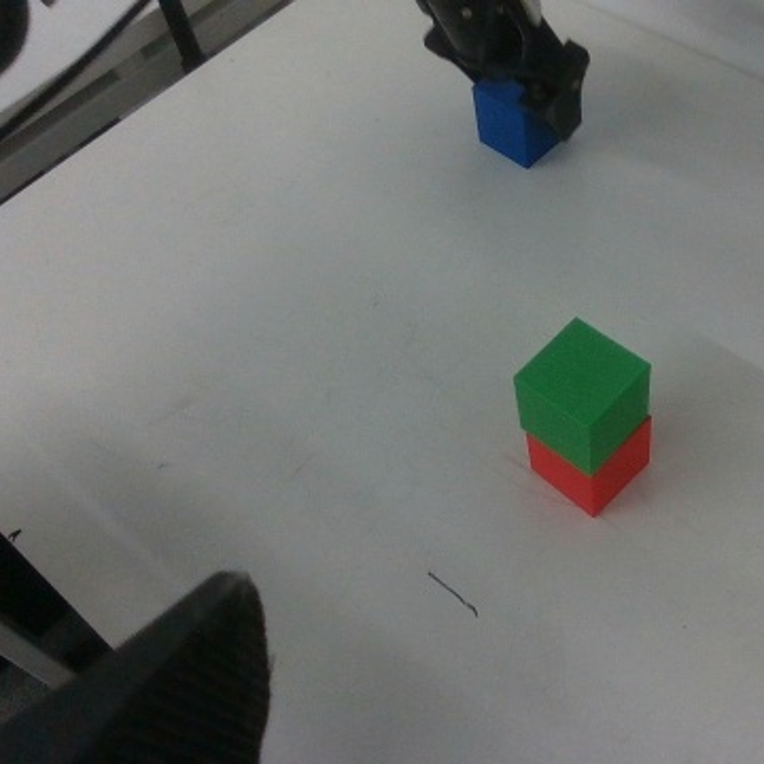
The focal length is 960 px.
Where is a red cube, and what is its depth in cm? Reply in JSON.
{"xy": [593, 467], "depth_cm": 49.7}
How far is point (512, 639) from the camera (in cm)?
50.3
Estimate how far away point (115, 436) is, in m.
0.604
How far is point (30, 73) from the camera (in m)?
0.826
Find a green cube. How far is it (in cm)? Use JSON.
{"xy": [582, 383], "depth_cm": 47.4}
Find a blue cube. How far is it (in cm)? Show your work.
Position in the image: (514, 122)
Edges: (479, 81), (534, 162)
Size in the image = √((534 - 479)² + (162 - 81)²) = 98 px
True size ≈ 6.9 cm
Distance from the camera = focal length · true size / size in the image = 960 · 6.9 / 98 = 67.6 cm
